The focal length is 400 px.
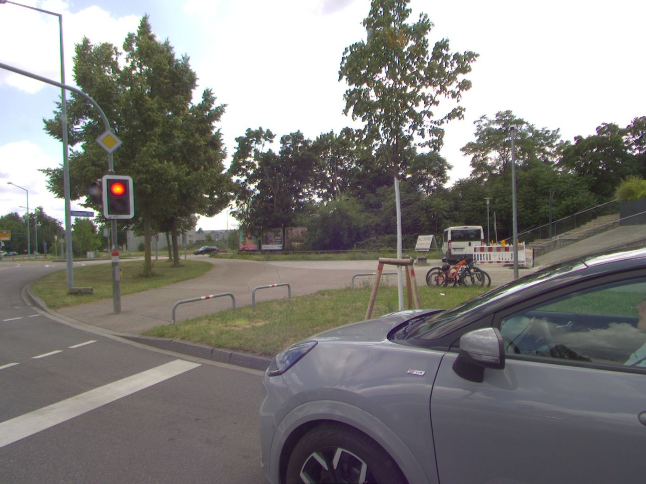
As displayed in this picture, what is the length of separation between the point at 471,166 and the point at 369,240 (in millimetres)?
16464

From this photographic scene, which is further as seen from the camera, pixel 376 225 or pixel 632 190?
pixel 376 225

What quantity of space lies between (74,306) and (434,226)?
38368mm

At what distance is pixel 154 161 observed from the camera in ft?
57.8

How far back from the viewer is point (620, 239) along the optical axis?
17.4m

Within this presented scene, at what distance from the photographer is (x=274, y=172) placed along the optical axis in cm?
5506

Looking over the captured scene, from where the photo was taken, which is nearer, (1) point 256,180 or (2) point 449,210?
(2) point 449,210

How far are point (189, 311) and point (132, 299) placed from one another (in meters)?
3.41

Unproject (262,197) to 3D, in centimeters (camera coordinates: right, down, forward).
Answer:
(-835, -584, 5516)

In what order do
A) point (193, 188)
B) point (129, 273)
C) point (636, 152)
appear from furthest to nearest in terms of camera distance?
point (636, 152), point (129, 273), point (193, 188)

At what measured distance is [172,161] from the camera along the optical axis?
64.3ft

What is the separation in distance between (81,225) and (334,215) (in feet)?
149

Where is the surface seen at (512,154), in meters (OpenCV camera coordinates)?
(5.27, -2.33, 10.84)

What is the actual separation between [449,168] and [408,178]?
5.82m

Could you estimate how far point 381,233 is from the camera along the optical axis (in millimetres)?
45652

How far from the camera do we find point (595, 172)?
4369 centimetres

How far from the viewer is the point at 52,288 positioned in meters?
14.3

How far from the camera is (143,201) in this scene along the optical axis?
2023cm

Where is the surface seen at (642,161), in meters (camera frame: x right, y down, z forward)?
(32.45, -7.87, 39.00)

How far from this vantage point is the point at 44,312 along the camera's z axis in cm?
1009

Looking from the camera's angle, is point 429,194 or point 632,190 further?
point 429,194

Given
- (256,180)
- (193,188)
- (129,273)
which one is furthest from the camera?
(256,180)

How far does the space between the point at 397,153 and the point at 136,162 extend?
1681 cm
